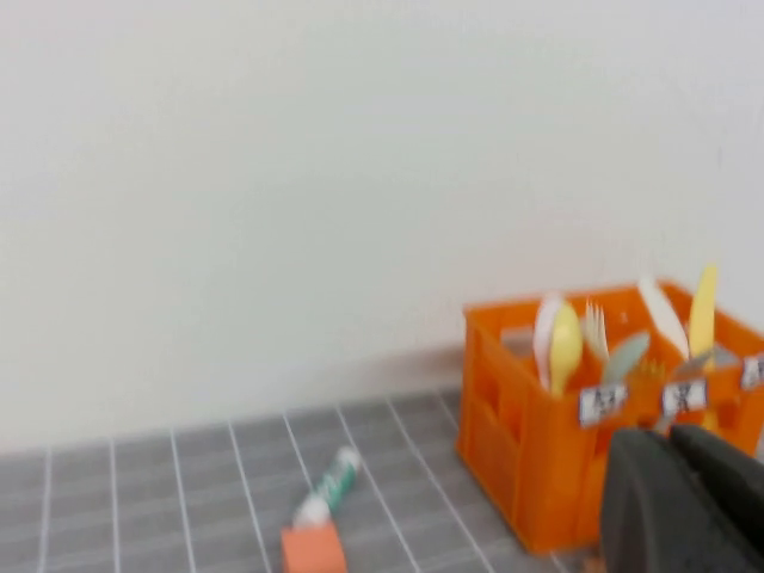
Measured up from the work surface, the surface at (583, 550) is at zero centimetres.
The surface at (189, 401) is two centimetres above the work surface.
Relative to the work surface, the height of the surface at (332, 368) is four centimetres.
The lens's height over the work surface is thirty-nine centimetres.
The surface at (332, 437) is zero centimetres above the work surface.
